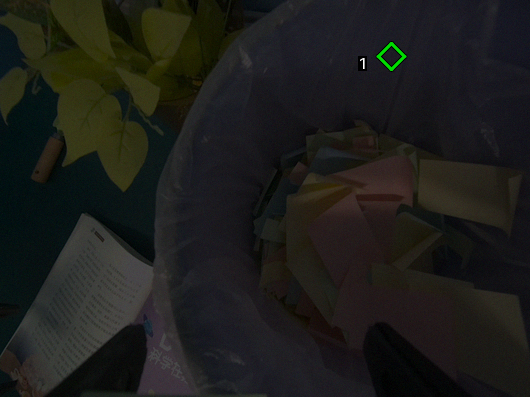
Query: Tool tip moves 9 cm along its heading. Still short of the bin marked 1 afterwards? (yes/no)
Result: Yes.
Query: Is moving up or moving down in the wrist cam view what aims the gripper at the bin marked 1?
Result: Up.
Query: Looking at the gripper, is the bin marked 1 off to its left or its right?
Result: Right.
